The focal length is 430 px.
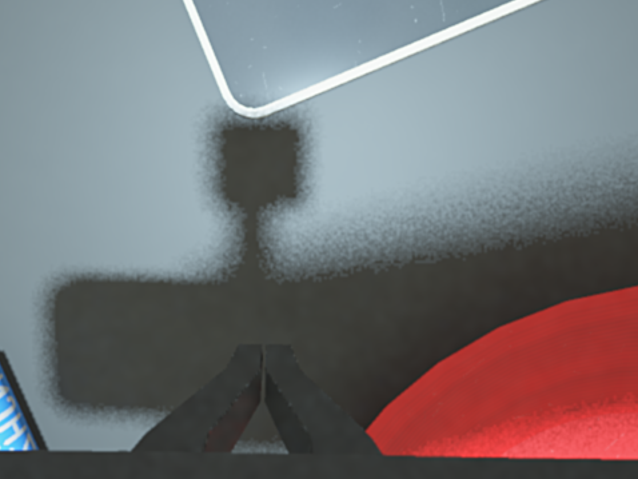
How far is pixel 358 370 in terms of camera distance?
14.9cm

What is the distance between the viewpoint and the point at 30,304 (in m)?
0.139

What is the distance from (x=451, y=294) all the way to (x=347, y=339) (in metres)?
0.037

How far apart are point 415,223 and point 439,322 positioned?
0.034 metres

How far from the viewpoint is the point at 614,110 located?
0.138 metres

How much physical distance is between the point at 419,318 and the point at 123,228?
102mm

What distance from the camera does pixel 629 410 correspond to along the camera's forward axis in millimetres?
152

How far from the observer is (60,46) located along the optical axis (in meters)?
0.125

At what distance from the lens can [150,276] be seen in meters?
0.140

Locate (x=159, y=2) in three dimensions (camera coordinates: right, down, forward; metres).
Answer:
(-0.049, -0.073, 0.124)

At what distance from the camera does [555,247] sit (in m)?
0.145

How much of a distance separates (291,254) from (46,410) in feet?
0.338

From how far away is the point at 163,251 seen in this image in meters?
0.138

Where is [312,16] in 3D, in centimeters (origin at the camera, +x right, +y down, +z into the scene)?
(-0.2, -6.4, 12.0)

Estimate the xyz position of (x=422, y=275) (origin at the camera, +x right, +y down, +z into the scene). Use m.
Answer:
(0.033, 0.012, 0.145)

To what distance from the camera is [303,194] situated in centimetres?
13.8
